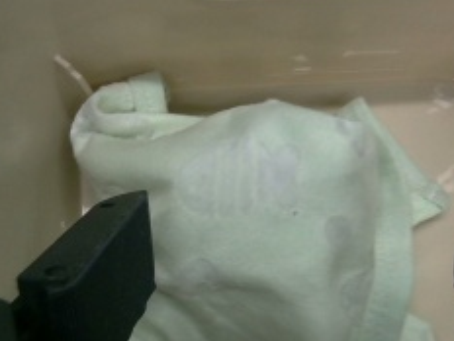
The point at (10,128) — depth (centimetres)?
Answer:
Somewhere near 12.1 cm.
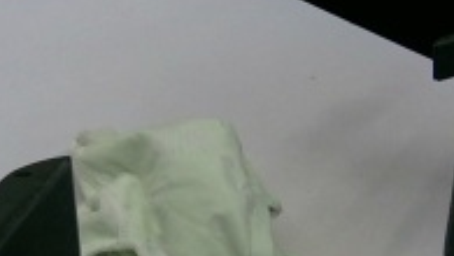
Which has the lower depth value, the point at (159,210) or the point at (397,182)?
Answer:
It's the point at (159,210).
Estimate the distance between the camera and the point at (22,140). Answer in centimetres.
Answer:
Roughly 32.7 cm.
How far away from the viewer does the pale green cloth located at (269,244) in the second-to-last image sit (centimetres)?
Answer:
About 11.2 cm.
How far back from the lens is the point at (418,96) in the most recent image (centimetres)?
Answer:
Its depth is about 48.1 cm.
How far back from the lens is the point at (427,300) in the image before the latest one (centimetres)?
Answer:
Around 15.4 cm.
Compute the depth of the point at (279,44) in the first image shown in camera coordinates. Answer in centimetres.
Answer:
14.9 cm, roughly.
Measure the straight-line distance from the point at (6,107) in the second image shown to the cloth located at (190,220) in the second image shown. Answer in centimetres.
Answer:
Straight line: 18.1 cm.
